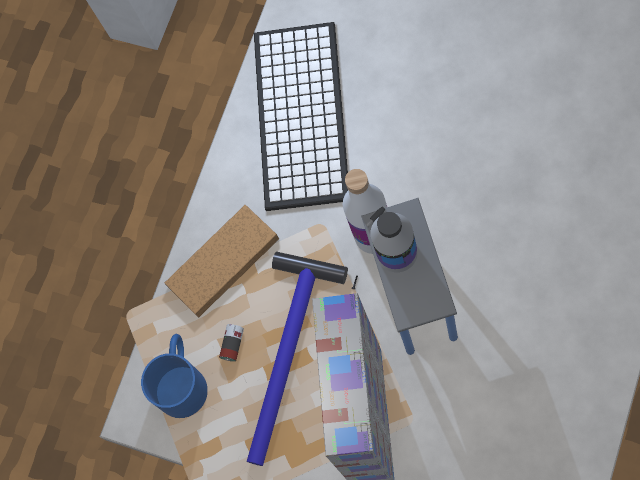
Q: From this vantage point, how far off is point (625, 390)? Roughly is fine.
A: 1.8 m
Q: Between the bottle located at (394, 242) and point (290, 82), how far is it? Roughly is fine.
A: 0.5 m
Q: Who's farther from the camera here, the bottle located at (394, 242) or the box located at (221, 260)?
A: the box
